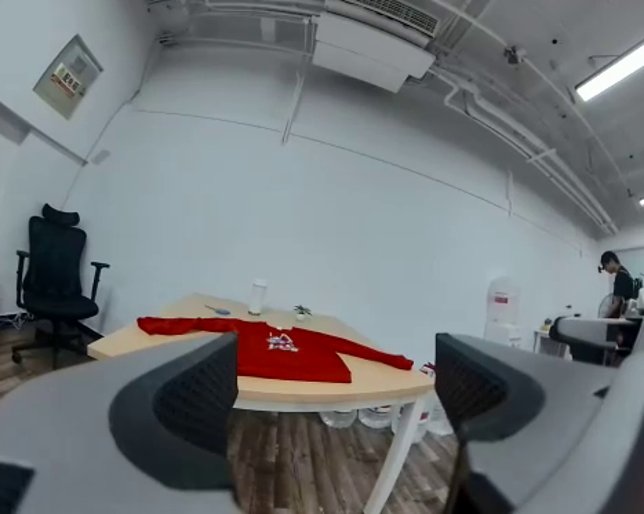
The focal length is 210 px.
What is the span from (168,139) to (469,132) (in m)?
3.146

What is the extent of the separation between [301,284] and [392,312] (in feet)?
2.479

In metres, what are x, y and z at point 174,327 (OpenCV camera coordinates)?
(-0.487, 0.239, 0.611)

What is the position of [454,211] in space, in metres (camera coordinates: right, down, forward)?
(1.274, -0.424, 1.748)

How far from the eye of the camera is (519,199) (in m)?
1.921

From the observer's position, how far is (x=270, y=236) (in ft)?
4.966

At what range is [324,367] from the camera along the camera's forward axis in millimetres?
629

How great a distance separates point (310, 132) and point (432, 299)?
1790mm

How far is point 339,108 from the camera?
1.650m

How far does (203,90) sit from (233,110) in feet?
1.467

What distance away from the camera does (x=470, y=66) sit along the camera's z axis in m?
1.230

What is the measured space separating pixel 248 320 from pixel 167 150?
5.174ft

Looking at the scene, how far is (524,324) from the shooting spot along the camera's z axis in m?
1.825

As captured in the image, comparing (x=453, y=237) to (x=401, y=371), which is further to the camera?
(x=453, y=237)

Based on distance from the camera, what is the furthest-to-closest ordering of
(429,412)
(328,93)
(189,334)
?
(328,93)
(429,412)
(189,334)

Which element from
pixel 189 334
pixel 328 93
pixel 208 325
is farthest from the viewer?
pixel 328 93

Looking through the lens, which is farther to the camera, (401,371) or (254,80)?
(254,80)

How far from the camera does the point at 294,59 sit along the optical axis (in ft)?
5.220

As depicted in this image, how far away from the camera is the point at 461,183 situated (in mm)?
1784

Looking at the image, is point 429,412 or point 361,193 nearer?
point 429,412

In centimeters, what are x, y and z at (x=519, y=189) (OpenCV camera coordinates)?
(254.1, -82.8, 193.6)

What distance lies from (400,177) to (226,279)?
165.2 centimetres

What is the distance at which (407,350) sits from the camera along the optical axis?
5.251 ft
